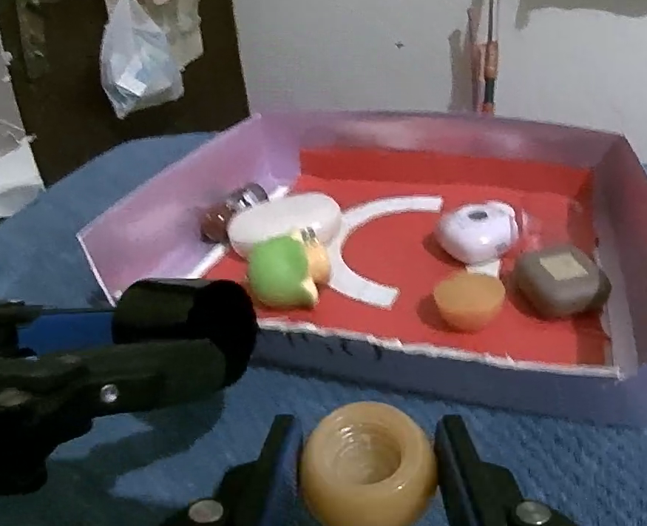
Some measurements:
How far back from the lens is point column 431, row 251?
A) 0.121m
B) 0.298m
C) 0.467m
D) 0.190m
B
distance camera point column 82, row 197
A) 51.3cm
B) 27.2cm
A
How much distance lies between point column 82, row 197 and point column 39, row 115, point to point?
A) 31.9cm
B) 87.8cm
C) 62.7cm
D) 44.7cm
D
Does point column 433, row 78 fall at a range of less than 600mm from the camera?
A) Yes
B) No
B
